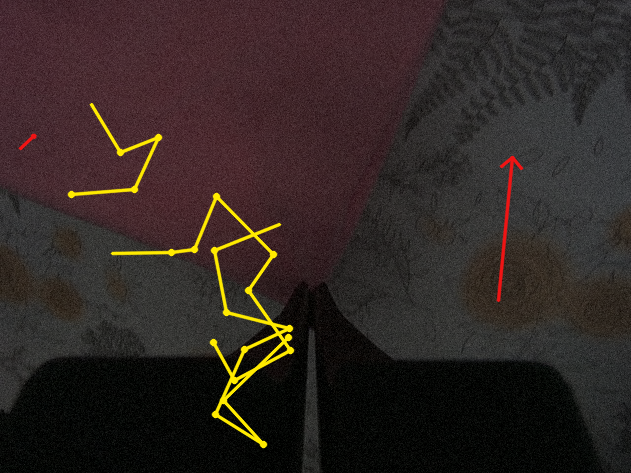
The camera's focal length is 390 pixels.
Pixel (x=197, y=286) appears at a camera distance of 211 mm.
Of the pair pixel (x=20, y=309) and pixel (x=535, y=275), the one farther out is pixel (x=20, y=309).
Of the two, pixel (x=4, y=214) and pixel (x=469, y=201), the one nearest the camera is pixel (x=469, y=201).
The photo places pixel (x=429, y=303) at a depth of 187 mm.
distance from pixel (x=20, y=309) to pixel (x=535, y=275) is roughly 298 mm
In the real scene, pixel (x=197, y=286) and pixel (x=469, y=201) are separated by 145 mm, point to point.
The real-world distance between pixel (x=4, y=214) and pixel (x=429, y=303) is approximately 244 mm.
